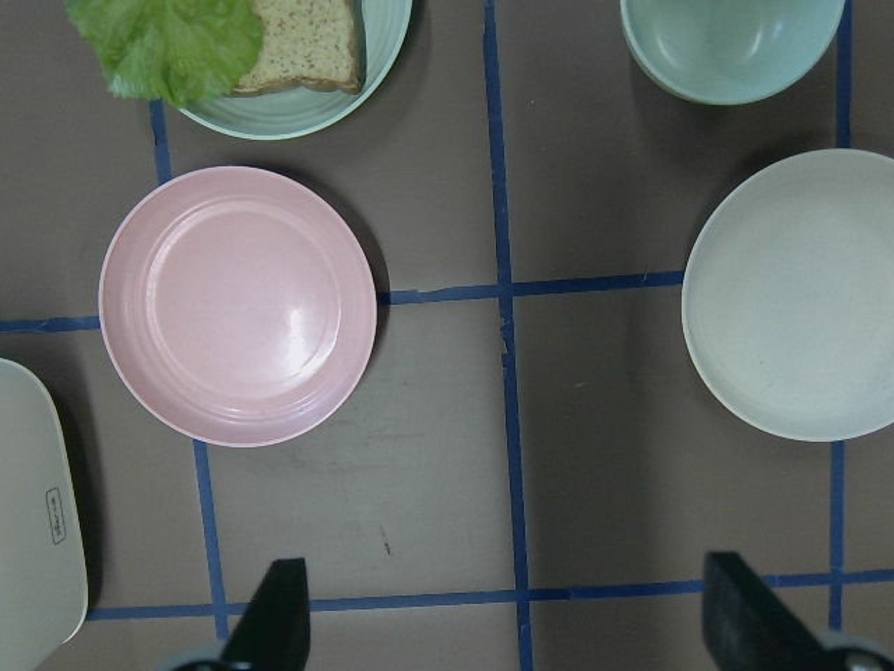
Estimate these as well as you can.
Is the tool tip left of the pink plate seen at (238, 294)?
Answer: No
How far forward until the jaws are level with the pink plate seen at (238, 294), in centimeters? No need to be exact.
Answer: 33 centimeters
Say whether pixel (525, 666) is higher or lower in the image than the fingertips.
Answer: Lower
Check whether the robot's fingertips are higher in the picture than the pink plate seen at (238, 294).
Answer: No
